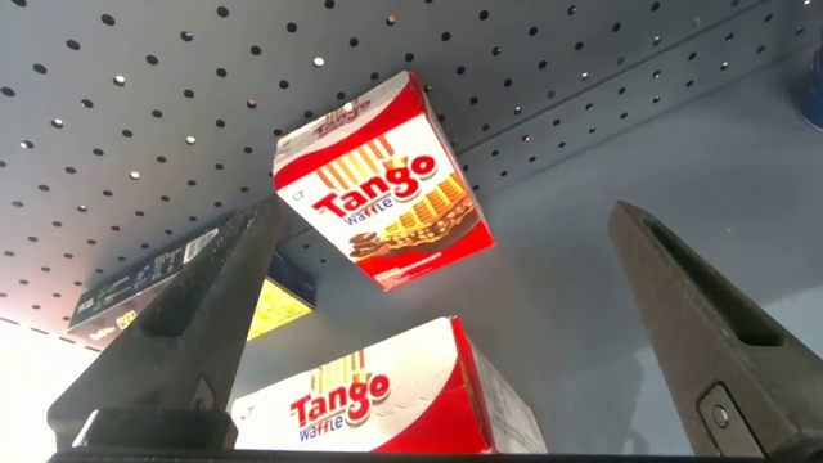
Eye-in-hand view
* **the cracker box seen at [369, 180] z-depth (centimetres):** 25.3
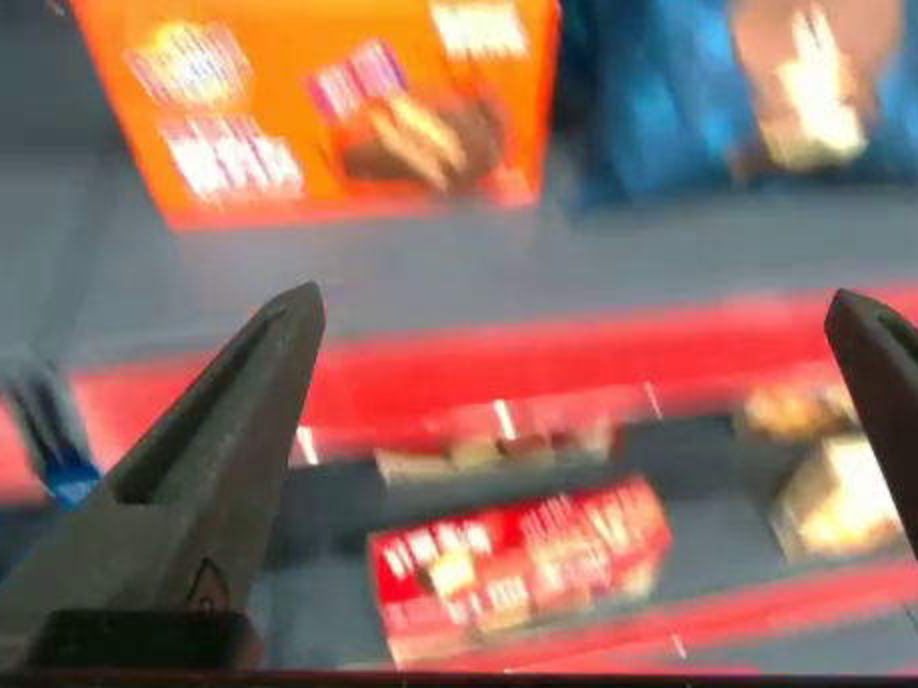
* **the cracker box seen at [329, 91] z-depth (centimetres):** 27.3
